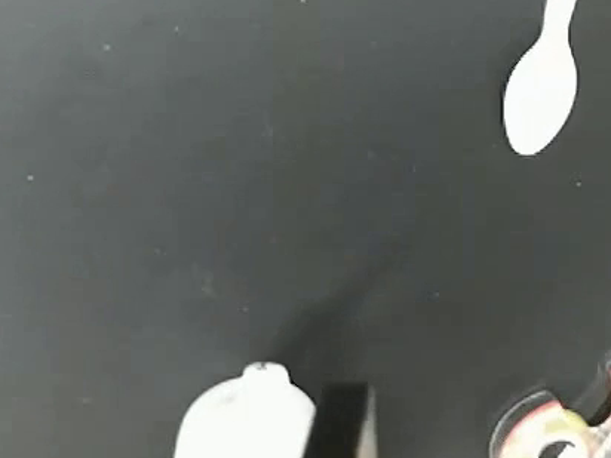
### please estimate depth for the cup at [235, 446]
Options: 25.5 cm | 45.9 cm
45.9 cm

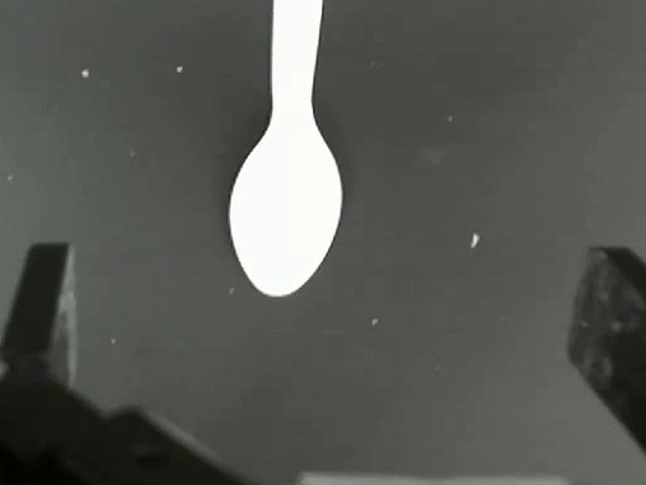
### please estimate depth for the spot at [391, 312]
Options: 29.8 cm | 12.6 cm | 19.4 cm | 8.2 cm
29.8 cm

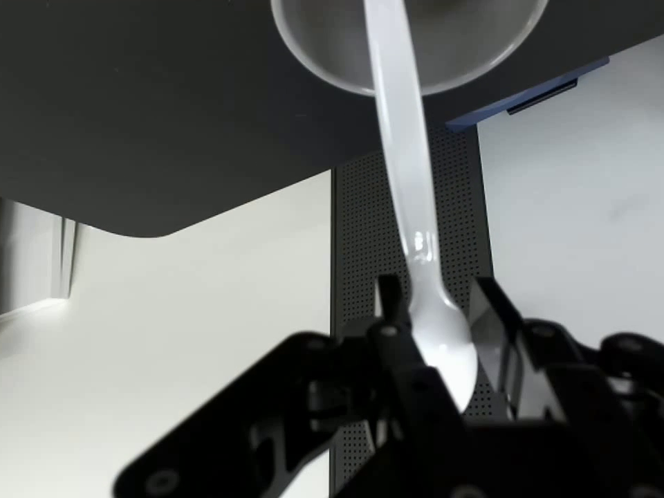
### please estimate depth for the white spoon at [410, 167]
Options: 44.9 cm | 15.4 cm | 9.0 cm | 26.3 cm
15.4 cm

